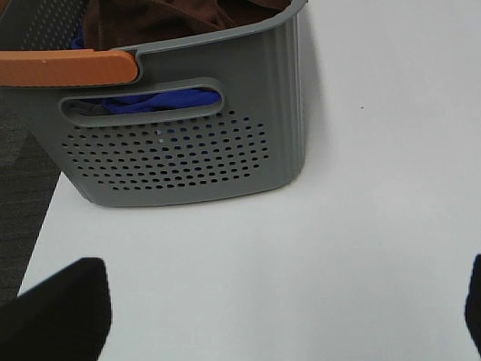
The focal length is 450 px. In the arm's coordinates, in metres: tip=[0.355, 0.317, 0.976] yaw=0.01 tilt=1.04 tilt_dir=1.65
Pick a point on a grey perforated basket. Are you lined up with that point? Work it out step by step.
Grey perforated basket: at (181, 153)
Where the gripper would land, going straight down: below the image
Gap right in the image ≈ -0.107 m
Gap up in the image ≈ 0.198 m
Image right, in the arm's axes = (cos(yaw), sin(yaw)) = (cos(0.01), sin(0.01)) = (1.000, 0.010)
Image up, in the arm's axes = (-sin(yaw), cos(yaw)) = (-0.010, 1.000)
Move = gap right × image right + gap up × image up = -0.107 × (1.000, 0.010) + 0.198 × (-0.010, 1.000) = (-0.109, 0.197) m
Target = tip + move = (0.355, 0.317) + (-0.109, 0.197) = (0.246, 0.514) m
Length of the move = √((-0.109)² + 0.197²) = 0.225 m
Lined up (within 0.02 m)? 0.225 ≥ 0.02, so no
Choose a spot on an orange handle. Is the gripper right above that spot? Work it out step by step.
Orange handle: at (67, 65)
Where the gripper would land, going straight down: below the image
Gap right in the image ≈ -0.151 m
Gap up in the image ≈ 0.187 m
Image right, in the arm's axes = (cos(yaw), sin(yaw)) = (cos(0.01), sin(0.01)) = (1.000, 0.010)
Image up, in the arm's axes = (-sin(yaw), cos(yaw)) = (-0.010, 1.000)
Move = gap right × image right + gap up × image up = -0.151 × (1.000, 0.010) + 0.187 × (-0.010, 1.000) = (-0.153, 0.185) m
Target = tip + move = (0.355, 0.317) + (-0.153, 0.185) = (0.202, 0.502) m
Length of the move = √((-0.153)² + 0.185²) = 0.240 m
Lined up (within 0.02 m)? 0.240 ≥ 0.02, so no
